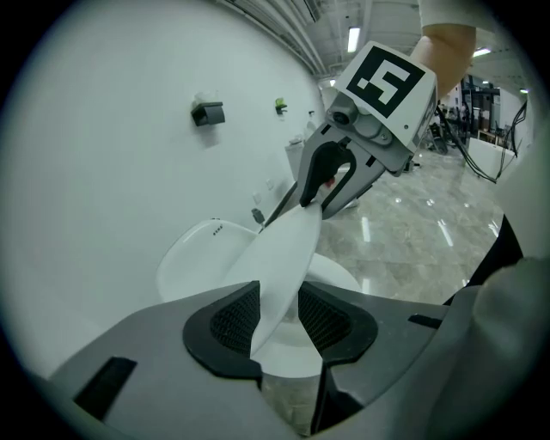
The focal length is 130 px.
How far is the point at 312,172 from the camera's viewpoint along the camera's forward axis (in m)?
0.164

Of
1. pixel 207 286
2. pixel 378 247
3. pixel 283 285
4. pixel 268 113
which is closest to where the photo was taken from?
pixel 283 285

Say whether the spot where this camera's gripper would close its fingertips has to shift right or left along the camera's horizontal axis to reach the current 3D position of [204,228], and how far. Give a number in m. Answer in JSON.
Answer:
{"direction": "left", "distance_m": 0.269}

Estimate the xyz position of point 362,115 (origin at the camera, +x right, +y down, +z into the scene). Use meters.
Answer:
(0.082, -0.101, 0.094)

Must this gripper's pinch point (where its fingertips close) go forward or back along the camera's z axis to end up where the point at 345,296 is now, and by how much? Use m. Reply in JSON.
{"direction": "back", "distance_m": 0.045}

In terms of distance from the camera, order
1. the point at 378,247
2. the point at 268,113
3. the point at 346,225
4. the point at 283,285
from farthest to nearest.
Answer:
1. the point at 268,113
2. the point at 346,225
3. the point at 378,247
4. the point at 283,285

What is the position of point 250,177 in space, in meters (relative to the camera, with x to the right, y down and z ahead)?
(-0.233, -0.339, 1.048)

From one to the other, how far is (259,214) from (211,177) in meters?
0.388

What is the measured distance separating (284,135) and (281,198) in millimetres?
854

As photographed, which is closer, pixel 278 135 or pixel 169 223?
pixel 169 223

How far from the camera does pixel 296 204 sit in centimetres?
154.1

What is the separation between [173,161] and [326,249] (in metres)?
1.114

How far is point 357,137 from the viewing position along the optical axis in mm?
113

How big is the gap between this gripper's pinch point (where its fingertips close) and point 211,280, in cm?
38.4

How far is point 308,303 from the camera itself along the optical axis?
82mm

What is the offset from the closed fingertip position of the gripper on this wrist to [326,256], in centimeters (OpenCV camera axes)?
(34.1, 22.5, 77.1)

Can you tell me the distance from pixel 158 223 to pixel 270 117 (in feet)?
4.755

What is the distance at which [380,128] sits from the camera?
8.8 centimetres

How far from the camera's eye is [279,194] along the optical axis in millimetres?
1493

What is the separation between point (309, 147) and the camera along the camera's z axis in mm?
159

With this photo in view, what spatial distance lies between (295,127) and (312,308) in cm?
234.4

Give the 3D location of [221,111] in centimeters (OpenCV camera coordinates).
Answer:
(-34.5, -64.5, 61.8)

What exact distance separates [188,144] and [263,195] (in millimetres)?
756

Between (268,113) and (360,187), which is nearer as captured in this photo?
(360,187)

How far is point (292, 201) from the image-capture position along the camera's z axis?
1604 mm

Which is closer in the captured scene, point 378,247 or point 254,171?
point 378,247

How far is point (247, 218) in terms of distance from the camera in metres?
1.040
